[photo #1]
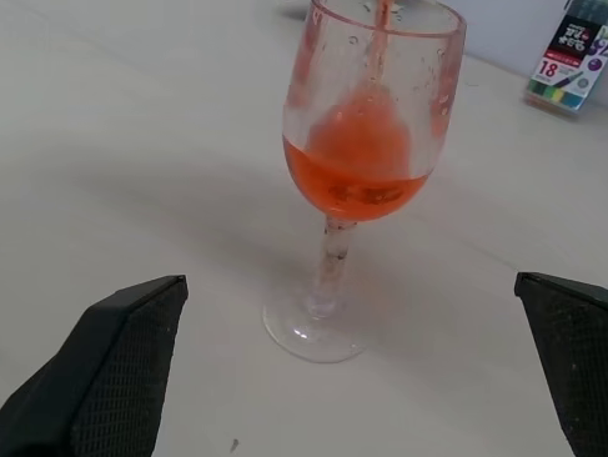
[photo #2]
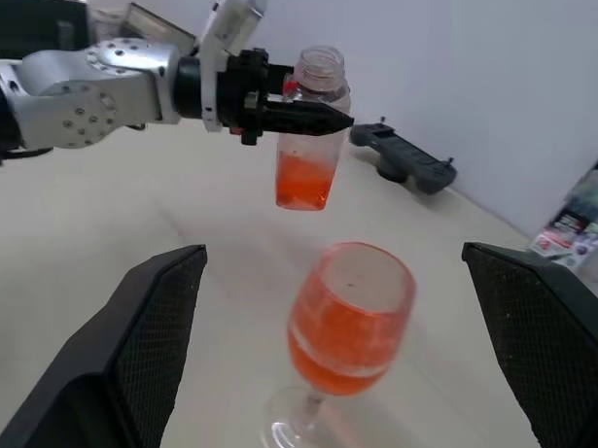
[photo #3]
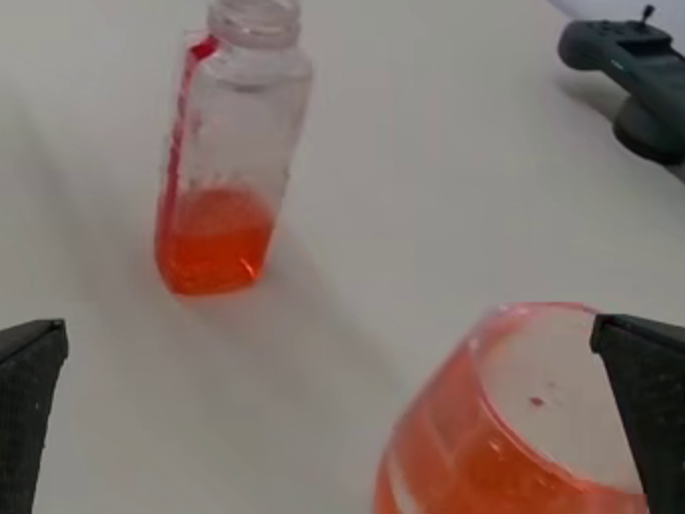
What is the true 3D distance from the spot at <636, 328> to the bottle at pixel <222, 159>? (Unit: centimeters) They're about 26 centimeters apart.
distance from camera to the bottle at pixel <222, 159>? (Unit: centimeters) 34 centimeters or so.
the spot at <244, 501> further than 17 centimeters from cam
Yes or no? Yes.
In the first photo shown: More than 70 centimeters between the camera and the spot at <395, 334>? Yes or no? No.
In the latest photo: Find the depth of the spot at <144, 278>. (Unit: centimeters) I'd say 40 centimeters.
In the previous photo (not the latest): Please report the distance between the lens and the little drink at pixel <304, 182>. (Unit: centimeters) It's roughly 34 centimeters from the lens.
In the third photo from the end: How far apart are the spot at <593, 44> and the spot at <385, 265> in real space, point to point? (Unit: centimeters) I'd say 40 centimeters.
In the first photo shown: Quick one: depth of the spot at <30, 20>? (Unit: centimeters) 54 centimeters or so.
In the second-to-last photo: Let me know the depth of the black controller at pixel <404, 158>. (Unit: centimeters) The camera is 65 centimeters from the black controller at pixel <404, 158>.
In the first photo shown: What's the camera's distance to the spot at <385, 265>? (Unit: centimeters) 32 centimeters from the camera.
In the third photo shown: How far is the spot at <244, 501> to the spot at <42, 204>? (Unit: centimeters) Best guess: 20 centimeters.
